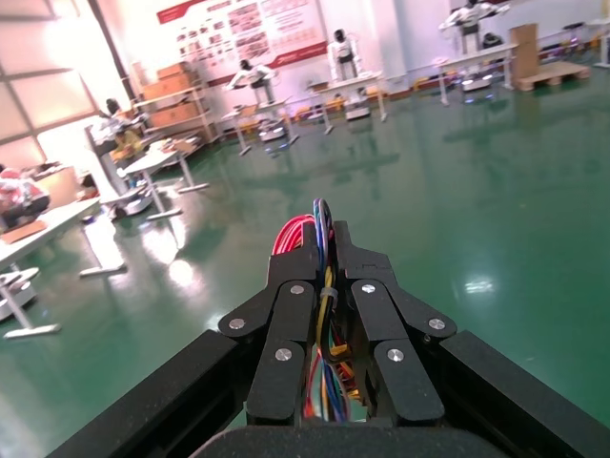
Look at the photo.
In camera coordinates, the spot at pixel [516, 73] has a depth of 5.59 meters.
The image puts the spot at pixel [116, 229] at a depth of 4.85 meters.
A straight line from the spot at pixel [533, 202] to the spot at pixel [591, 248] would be 0.63 meters long.
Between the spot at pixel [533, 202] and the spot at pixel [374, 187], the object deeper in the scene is the spot at pixel [374, 187].
